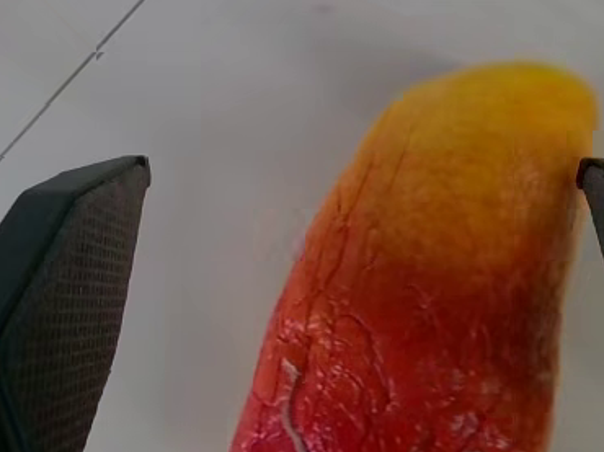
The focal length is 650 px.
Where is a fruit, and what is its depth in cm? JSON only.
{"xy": [405, 384], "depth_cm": 8.8}
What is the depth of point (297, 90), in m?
0.167
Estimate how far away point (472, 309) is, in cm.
9.1
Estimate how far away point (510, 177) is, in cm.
10.2
